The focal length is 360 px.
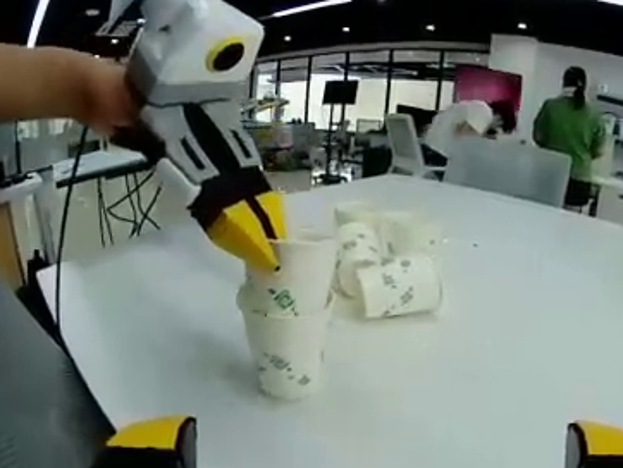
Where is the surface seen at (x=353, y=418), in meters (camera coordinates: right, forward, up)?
(0.028, 0.248, -0.140)

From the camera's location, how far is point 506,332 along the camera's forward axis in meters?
0.346

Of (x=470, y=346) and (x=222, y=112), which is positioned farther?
(x=470, y=346)

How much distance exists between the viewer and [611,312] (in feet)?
1.201

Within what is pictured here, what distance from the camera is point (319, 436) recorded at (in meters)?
0.233

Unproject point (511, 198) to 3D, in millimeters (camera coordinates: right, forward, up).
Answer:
(650, 1054, 123)

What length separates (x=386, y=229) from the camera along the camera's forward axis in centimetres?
47.3

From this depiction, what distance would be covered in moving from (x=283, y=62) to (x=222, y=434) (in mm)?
6103

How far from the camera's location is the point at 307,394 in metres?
0.272

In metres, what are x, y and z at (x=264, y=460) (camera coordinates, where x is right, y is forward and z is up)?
(-0.039, 0.211, -0.152)

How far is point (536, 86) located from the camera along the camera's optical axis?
13.205 ft

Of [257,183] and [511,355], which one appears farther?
[511,355]

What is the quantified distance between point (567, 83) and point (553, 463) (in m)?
2.565

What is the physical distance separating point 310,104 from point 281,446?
5.737 metres

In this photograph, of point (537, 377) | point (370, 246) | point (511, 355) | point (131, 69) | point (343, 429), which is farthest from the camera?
point (370, 246)

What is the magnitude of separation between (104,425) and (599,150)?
8.893ft

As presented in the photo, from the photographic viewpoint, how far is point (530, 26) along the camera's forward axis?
3777 mm

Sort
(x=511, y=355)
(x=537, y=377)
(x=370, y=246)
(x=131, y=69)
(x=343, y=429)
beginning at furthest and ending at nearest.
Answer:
(x=370, y=246) → (x=511, y=355) → (x=537, y=377) → (x=343, y=429) → (x=131, y=69)

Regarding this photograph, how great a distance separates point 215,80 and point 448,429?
29.7 centimetres

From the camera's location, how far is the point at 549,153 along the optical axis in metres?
0.999

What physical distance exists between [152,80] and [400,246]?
35.6cm

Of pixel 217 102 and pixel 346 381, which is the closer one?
pixel 217 102

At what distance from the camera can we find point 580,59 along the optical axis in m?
3.590
